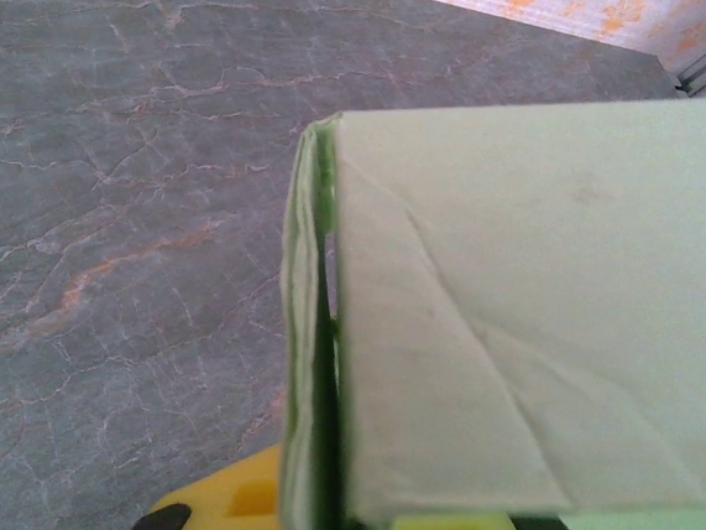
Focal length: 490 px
Camera-to-surface at (184, 369) range? No need to be exact.
Close to 23cm.
Which object has the greater depth, the surface at (61, 143) or the surface at (145, 440)?
The surface at (61, 143).
What's farther from the viewpoint: the surface at (77, 147) or the surface at (209, 1)?
That would be the surface at (209, 1).
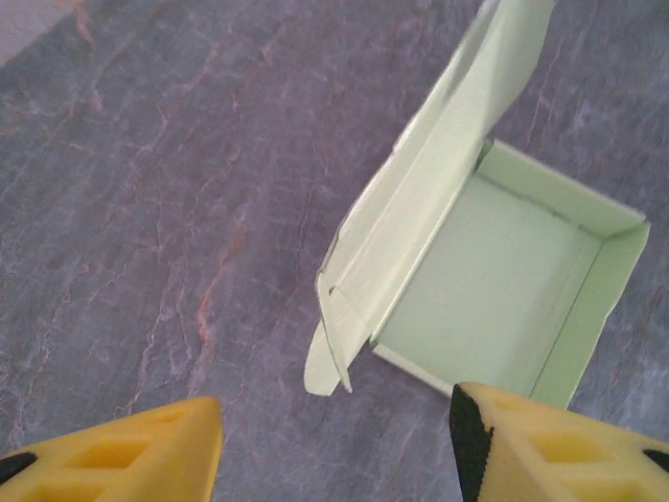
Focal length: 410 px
Camera-to-surface at (189, 190) range? No need to be exact.
Close to 30cm.
What's farther from the viewpoint: the surface at (169, 453) or the surface at (618, 116)?
That would be the surface at (618, 116).
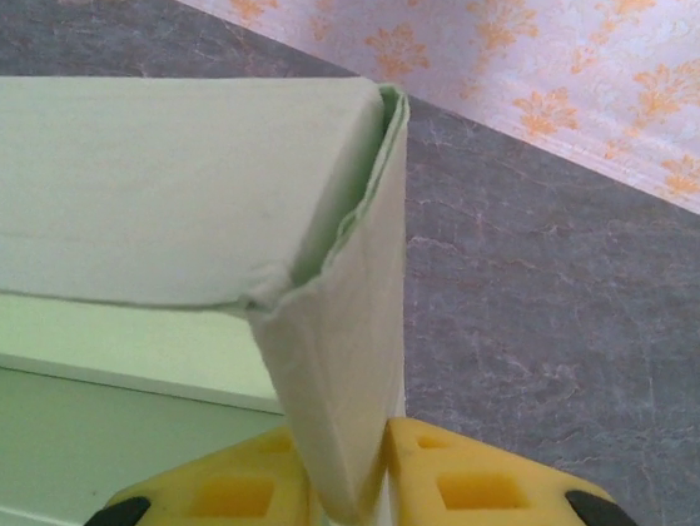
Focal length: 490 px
Camera-to-surface at (49, 387) range? No need to be exact.
Close to 15cm.
What's farther from the viewpoint: the surface at (78, 515) or the surface at (675, 445)?
That would be the surface at (675, 445).
